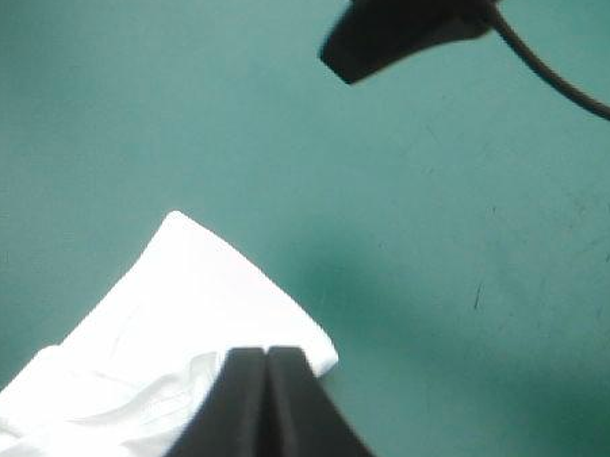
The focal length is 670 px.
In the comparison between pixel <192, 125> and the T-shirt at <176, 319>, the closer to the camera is the T-shirt at <176, 319>.
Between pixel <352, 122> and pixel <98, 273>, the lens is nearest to pixel <98, 273>.
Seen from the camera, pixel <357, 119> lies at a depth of 544 mm.
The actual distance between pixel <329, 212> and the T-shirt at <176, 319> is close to 141 mm.
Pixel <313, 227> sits 497 mm from the camera.
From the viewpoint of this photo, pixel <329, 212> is 504 mm away.
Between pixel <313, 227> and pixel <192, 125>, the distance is 129 mm.
